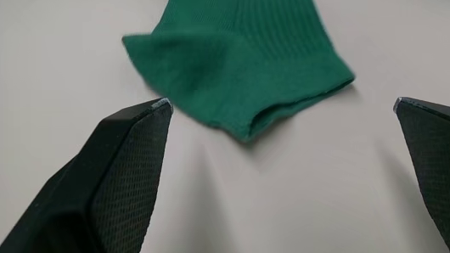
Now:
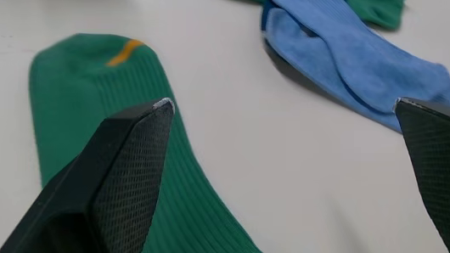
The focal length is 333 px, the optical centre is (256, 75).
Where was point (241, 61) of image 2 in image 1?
out of view
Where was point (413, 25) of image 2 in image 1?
out of view
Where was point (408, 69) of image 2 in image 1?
out of view
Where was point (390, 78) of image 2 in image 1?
out of view
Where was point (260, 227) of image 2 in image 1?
hidden
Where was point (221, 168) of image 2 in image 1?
[370, 80]
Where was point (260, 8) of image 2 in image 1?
out of view
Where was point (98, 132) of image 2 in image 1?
on the gripper
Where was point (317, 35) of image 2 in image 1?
out of view
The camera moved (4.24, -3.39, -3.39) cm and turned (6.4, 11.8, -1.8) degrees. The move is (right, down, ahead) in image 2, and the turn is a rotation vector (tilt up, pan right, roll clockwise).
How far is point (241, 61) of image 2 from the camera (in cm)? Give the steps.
In image 1: out of view, so can't triangulate
Depth by eye ≈ 26.6 cm
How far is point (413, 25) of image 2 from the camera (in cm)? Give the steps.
In image 1: out of view, so can't triangulate
Depth by eye ≈ 35.8 cm
